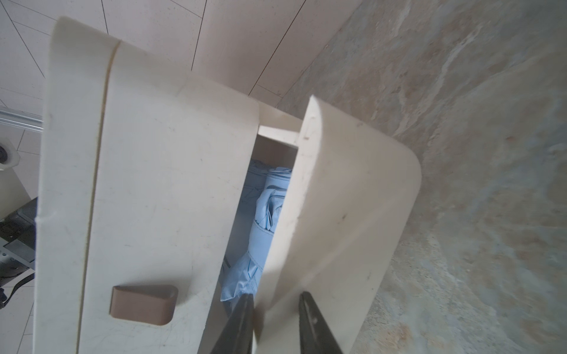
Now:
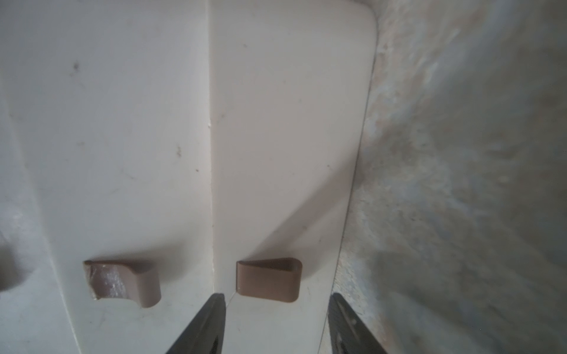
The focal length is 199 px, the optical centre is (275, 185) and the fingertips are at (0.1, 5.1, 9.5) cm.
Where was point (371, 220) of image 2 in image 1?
[398, 272]
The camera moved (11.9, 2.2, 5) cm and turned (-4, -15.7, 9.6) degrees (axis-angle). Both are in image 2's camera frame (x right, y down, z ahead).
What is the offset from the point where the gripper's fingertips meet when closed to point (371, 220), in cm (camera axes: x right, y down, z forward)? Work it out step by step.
In image 1: (398, 272)
Lens distortion: small
Corrected for the turn = (398, 272) rotated by (4, 15.7, -9.6) degrees = (502, 245)
Disparity in x = 502 - 371 = 131 px
Pixels from centre = 502 - 275 = 227 px
Depth = (focal length * move right - pixels from centre * move ahead) / disparity = (199 * 11.9 - 227 * 5) / 131 = (2368.1 - 1135) / 131 = 1233.1 / 131 = 9.4 cm
Right of the camera ≈ 4.5 cm
Down from the camera ≈ 1.5 cm
Offset = (right, down, depth) - fingertips = (4.5, 1.5, 9.4) - (0.1, 5.1, 9.5) = (4.4, -3.6, -0.1) cm
Would closing now pinch that exact spot? no
